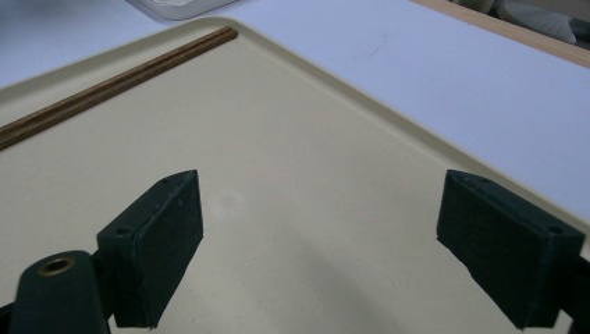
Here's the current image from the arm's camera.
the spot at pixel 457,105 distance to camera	0.25 meters.
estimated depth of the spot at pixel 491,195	0.08 meters.
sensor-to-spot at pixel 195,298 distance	0.15 meters.
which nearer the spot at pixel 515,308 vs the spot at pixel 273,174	The spot at pixel 515,308.
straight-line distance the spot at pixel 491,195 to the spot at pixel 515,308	0.03 meters.
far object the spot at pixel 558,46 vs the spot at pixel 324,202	The spot at pixel 558,46.
